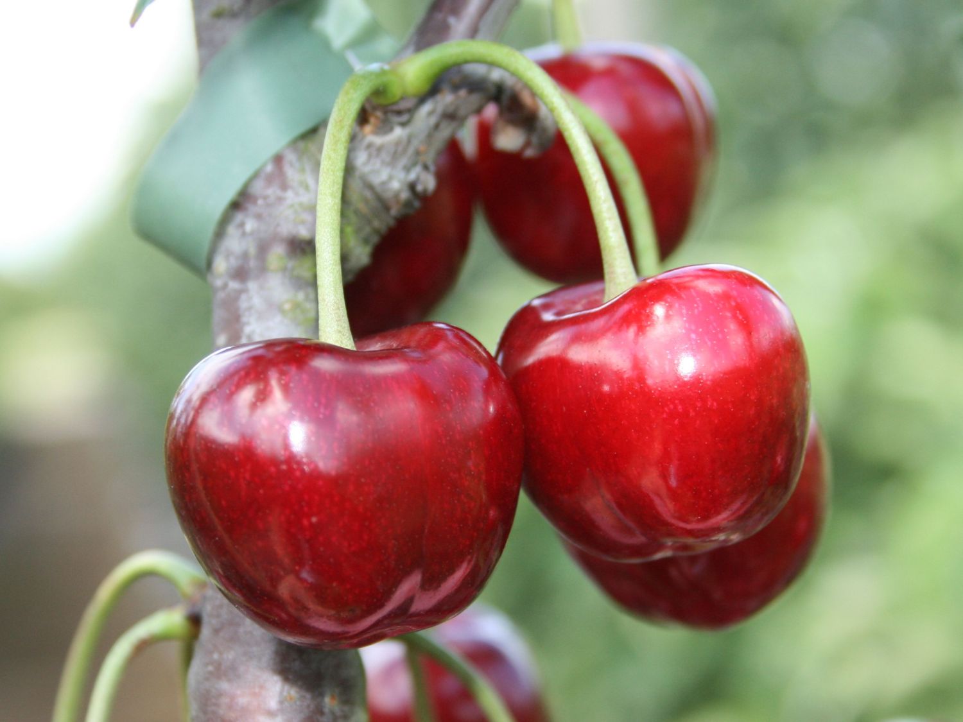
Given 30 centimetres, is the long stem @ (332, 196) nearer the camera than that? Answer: Yes
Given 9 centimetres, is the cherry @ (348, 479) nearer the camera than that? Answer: No
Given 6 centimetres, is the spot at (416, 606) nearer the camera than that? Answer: No
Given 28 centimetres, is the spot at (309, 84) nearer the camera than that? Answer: Yes
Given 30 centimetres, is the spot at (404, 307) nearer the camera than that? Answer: Yes
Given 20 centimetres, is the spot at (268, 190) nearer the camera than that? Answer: Yes
